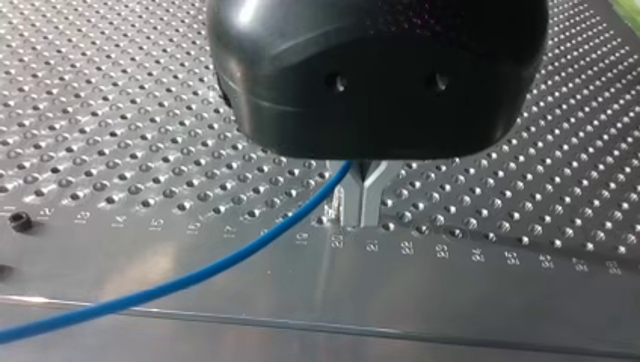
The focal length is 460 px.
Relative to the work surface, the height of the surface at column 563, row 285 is 0.0 centimetres.
